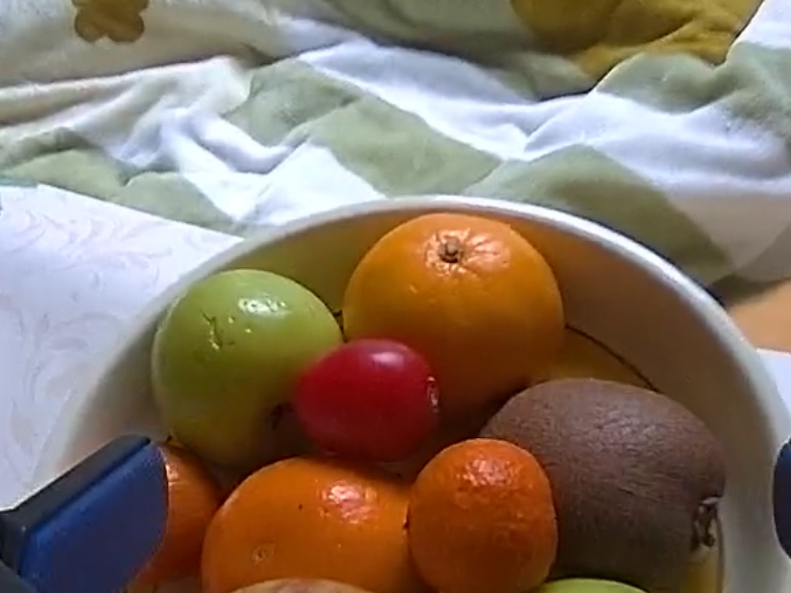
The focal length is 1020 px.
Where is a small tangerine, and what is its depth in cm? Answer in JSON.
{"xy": [485, 522], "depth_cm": 19.9}
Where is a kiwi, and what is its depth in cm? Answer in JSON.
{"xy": [605, 474], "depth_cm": 22.3}
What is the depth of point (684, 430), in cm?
23.0
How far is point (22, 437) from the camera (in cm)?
29.4
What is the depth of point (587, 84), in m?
0.613
